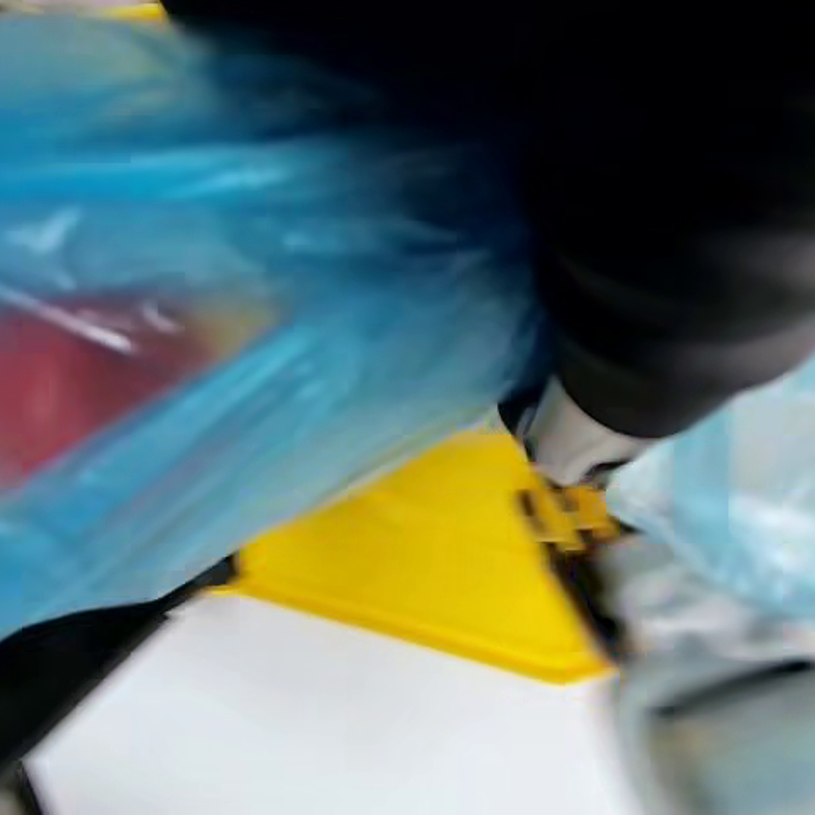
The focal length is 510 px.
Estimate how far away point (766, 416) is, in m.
0.124
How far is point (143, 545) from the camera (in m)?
0.084
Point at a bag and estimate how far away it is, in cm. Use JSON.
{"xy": [216, 287], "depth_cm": 6.8}
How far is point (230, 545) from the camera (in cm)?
9.8
